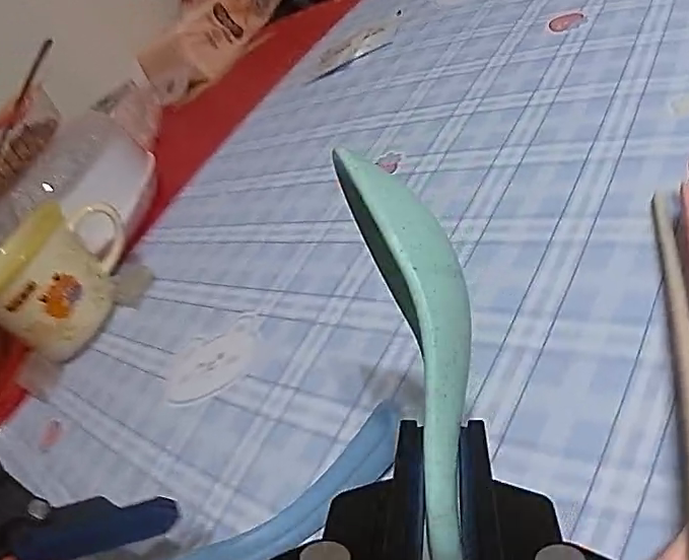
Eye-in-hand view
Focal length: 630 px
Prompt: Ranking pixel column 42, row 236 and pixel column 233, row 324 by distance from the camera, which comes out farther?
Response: Measured from the camera, the farther of pixel column 42, row 236 and pixel column 233, row 324 is pixel column 42, row 236.

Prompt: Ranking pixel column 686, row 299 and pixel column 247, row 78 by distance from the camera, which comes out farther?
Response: Measured from the camera, the farther of pixel column 686, row 299 and pixel column 247, row 78 is pixel column 247, row 78.

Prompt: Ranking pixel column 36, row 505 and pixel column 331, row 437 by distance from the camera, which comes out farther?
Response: Measured from the camera, the farther of pixel column 36, row 505 and pixel column 331, row 437 is pixel column 331, row 437.

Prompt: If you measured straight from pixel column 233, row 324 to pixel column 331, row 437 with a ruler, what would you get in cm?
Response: The segment joining pixel column 233, row 324 and pixel column 331, row 437 has a length of 11.7 cm.

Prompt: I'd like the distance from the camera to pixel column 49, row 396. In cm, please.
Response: Along the camera's viewing axis, pixel column 49, row 396 is 41.7 cm out.

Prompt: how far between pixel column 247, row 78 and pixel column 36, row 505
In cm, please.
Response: Pixel column 247, row 78 and pixel column 36, row 505 are 58.3 cm apart.

